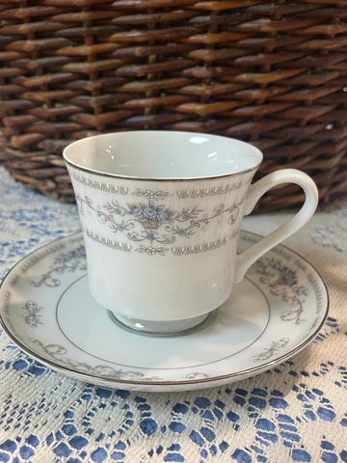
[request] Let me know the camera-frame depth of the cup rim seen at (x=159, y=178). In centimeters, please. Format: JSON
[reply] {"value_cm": 27.0}
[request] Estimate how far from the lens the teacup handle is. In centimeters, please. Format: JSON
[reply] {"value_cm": 31.7}
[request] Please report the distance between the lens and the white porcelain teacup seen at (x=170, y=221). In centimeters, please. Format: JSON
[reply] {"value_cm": 28.2}
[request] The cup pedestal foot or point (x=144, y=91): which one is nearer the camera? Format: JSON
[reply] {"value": "cup pedestal foot"}
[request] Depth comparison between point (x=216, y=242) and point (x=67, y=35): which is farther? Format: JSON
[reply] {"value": "point (x=67, y=35)"}
